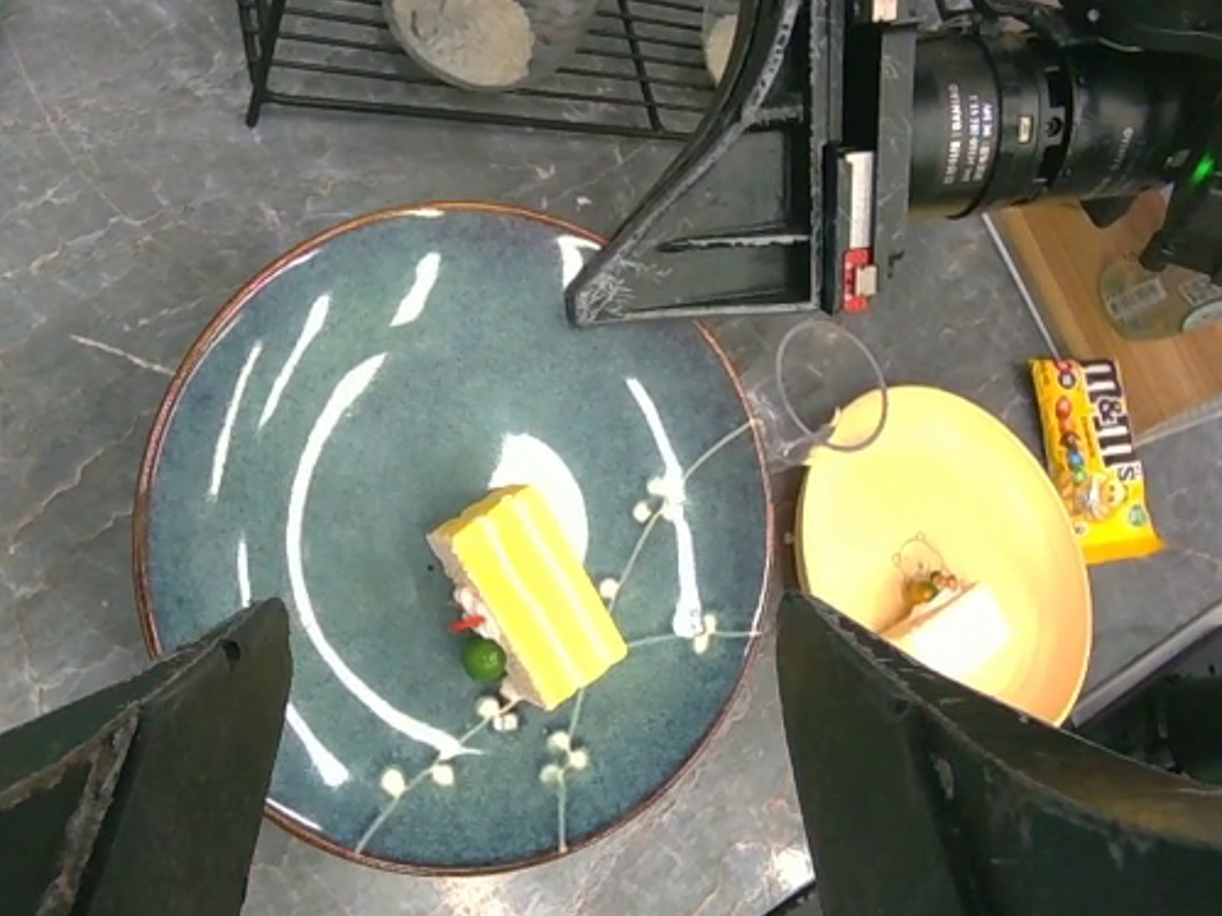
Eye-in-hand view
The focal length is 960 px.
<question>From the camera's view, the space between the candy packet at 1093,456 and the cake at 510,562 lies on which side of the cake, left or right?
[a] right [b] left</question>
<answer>a</answer>
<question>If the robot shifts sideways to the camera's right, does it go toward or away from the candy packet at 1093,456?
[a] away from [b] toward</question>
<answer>b</answer>
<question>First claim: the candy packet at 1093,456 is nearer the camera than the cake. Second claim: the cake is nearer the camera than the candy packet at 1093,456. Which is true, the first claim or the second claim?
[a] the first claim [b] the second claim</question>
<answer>b</answer>
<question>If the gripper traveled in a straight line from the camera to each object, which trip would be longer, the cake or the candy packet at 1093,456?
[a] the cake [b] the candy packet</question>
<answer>b</answer>
